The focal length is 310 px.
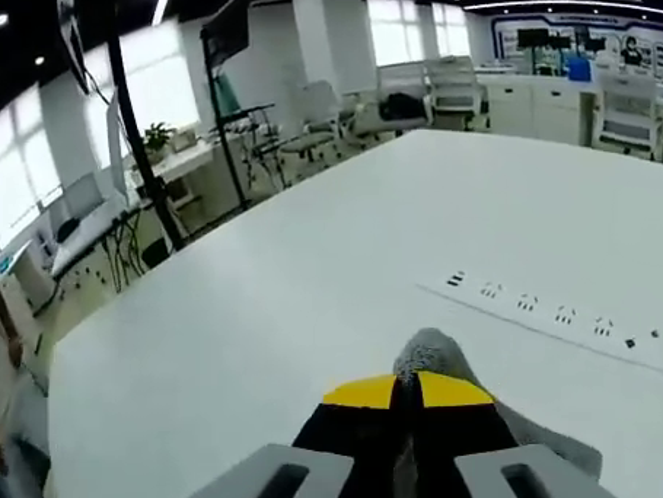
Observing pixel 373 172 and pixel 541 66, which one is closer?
pixel 373 172

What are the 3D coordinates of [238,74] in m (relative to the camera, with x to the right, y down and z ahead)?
(-1.561, -2.595, 4.067)

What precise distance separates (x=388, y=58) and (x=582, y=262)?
581.9cm

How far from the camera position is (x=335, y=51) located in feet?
11.90

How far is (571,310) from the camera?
22.8 cm

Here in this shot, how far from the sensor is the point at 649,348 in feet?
0.50

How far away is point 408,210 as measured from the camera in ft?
1.58

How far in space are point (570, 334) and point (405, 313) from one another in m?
0.17

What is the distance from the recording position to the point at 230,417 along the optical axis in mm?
248

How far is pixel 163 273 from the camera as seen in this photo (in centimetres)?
53.4

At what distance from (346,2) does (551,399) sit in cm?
489.5

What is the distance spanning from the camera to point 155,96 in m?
3.54

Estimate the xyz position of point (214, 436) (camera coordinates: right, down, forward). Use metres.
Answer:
(-0.116, 0.169, 0.232)

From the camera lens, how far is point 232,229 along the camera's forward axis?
0.61 m

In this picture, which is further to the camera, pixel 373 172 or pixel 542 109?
pixel 542 109

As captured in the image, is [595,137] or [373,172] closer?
[373,172]

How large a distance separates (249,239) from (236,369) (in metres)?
0.28
